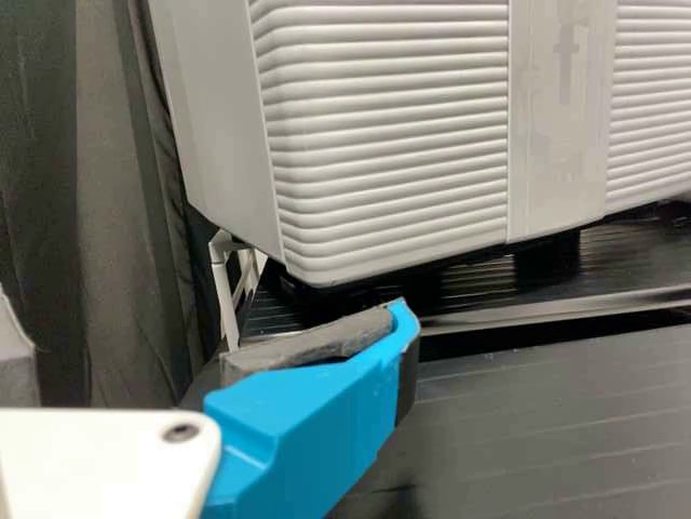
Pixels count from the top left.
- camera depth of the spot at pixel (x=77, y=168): 786 mm
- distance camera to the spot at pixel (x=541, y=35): 280 mm
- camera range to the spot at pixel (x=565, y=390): 224 mm
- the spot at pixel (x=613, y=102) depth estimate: 319 mm
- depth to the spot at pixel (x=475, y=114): 280 mm
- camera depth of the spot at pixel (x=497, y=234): 312 mm
